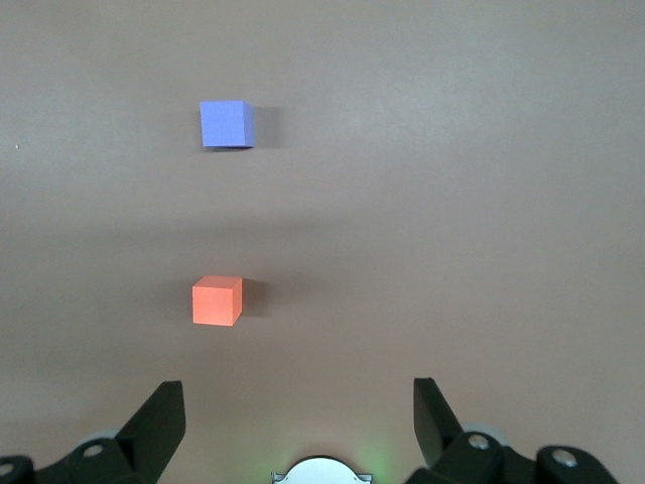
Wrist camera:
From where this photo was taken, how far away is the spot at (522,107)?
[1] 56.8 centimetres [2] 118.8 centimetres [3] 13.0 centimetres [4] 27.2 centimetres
1
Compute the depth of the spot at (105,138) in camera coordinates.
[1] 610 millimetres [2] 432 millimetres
1
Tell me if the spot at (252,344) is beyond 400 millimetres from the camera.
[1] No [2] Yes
2
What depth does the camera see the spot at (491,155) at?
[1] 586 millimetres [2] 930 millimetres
1
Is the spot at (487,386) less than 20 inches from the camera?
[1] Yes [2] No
2
